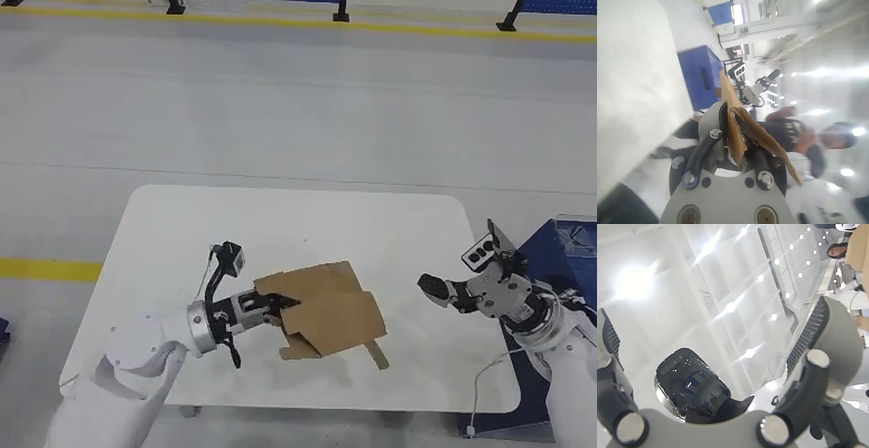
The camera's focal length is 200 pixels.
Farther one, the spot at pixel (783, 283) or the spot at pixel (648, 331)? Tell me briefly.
That's the spot at pixel (783, 283).
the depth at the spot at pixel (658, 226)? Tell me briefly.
It's 3.72 m away.
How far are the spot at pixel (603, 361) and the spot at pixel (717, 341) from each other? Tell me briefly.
I get 4.61 m.
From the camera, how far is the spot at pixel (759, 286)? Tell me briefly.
5.73 m, roughly.
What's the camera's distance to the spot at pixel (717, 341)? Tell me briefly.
It's roughly 4.68 m from the lens.
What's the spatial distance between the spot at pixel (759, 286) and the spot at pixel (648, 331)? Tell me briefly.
Roughly 3.46 m in a straight line.
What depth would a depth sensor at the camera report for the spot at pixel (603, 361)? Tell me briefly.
Depth: 0.08 m.
